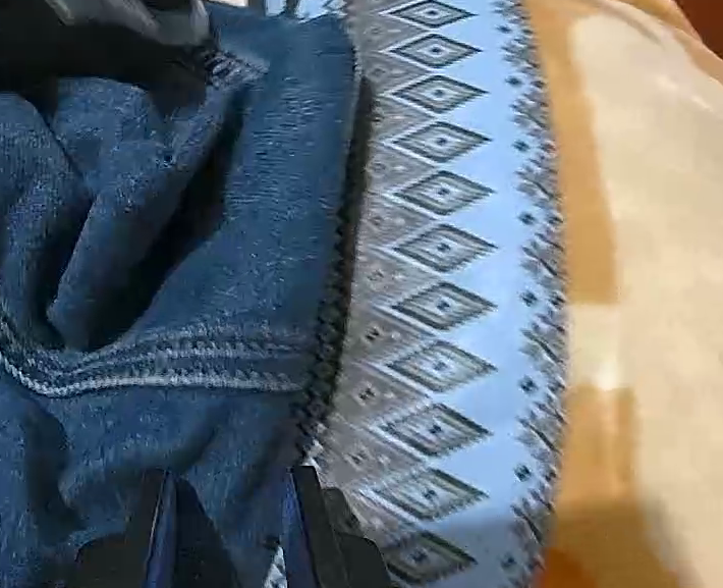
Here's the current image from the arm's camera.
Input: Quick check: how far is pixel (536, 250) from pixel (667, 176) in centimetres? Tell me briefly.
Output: The estimated distance from pixel (667, 176) to pixel (536, 250) is 5.4cm.
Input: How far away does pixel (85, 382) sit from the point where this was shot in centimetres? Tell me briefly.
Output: In camera coordinates, pixel (85, 382) has a depth of 11.4cm.
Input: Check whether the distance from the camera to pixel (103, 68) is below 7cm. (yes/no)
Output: no
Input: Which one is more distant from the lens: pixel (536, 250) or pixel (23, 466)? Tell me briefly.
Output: Out of pixel (536, 250) and pixel (23, 466), the one further from the camera is pixel (536, 250).
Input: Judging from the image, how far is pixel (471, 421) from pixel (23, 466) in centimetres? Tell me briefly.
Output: The estimated distance from pixel (23, 466) to pixel (471, 421) is 9.4cm.
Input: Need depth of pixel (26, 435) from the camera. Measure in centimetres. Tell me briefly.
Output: From the viewpoint of this photo, pixel (26, 435) is 10.4cm away.
